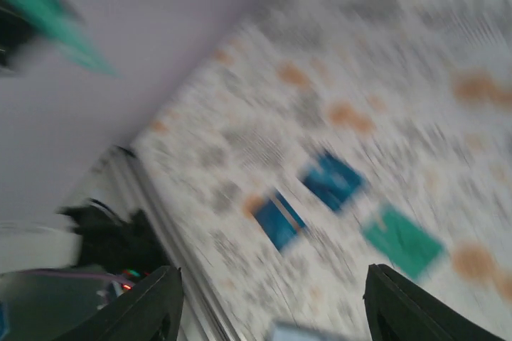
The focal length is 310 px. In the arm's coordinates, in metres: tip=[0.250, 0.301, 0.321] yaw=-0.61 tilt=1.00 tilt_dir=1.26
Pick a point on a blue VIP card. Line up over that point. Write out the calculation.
Blue VIP card: at (333, 181)
Where the gripper would land: (395, 322)
Offset right in the picture ≈ -0.050 m
Offset up in the picture ≈ 0.178 m
Picture right, in the arm's axes = (cos(yaw), sin(yaw)) = (cos(-0.61), sin(-0.61)) = (0.820, -0.573)
Picture up, in the arm's axes = (-sin(yaw), cos(yaw)) = (0.573, 0.820)
Move = offset right * picture right + offset up * picture up = -0.050 * (0.820, -0.573) + 0.178 * (0.573, 0.820) = (0.061, 0.175) m
Target = tip + move = (0.250, 0.301) + (0.061, 0.175) = (0.311, 0.476) m
Length of the move = sqrt(0.061^2 + 0.175^2) = 0.185 m
Already lined up (within 0.02 m)? 0.185 >= 0.02, so no
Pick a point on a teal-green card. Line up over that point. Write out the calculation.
Teal-green card: at (392, 232)
Where the gripper would land: (395, 322)
Offset right in the picture ≈ 0.014 m
Offset up in the picture ≈ 0.098 m
Picture right, in the arm's axes = (cos(yaw), sin(yaw)) = (cos(-0.61), sin(-0.61)) = (0.820, -0.573)
Picture up, in the arm's axes = (-sin(yaw), cos(yaw)) = (0.573, 0.820)
Move = offset right * picture right + offset up * picture up = 0.014 * (0.820, -0.573) + 0.098 * (0.573, 0.820) = (0.068, 0.072) m
Target = tip + move = (0.250, 0.301) + (0.068, 0.072) = (0.318, 0.373) m
Length of the move = sqrt(0.068^2 + 0.072^2) = 0.099 m
Already lined up (within 0.02 m)? 0.099 >= 0.02, so no
